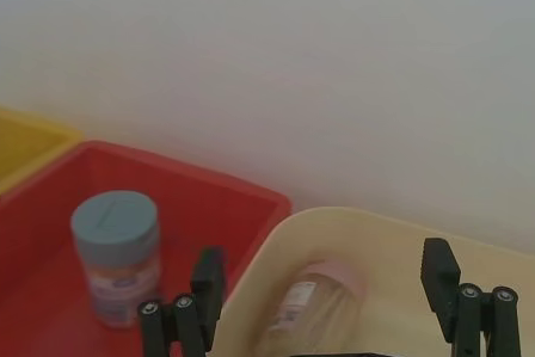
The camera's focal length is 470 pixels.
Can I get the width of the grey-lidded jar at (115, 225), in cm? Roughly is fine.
about 4 centimeters
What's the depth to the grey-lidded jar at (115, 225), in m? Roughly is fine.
about 0.26 meters
